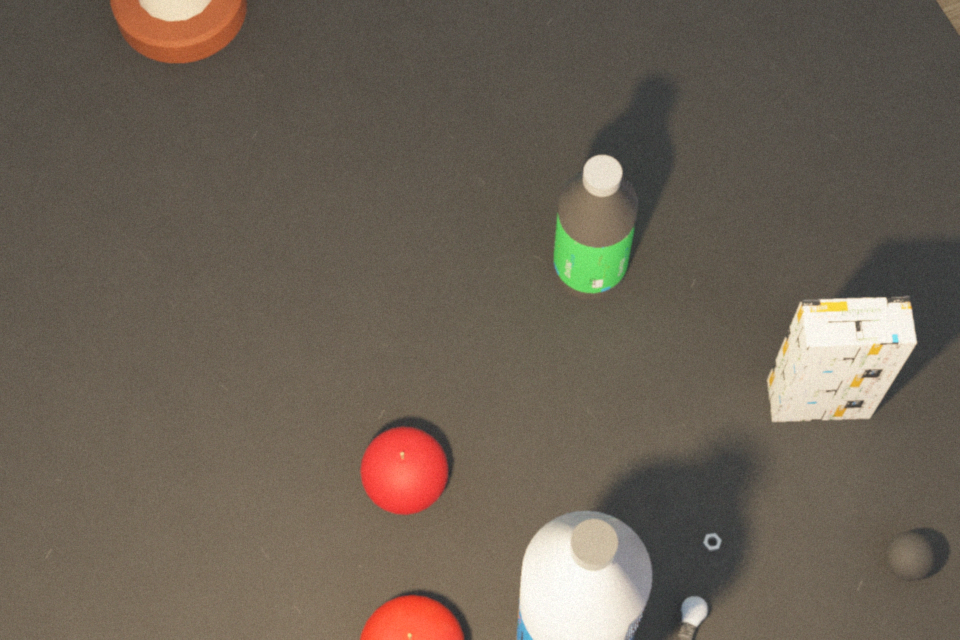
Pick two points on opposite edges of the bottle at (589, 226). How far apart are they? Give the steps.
Real span ≈ 6.2 cm
Edges: (557, 223), (633, 231)
Span in pixels = sqrt((633 - 557)^2 + (231 - 223)^2) = 76 px
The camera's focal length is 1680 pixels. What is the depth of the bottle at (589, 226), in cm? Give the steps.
Distance = focal length * real span / span in pixels = 1680 * 6.2 / 76 = 137.1 cm
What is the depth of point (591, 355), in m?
1.452
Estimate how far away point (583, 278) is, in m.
1.434
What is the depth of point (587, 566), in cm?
106.6
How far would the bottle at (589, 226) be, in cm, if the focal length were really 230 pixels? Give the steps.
Distance = focal length * real span / span in pixels = 230 * 6.2 / 76 = 18.8 cm
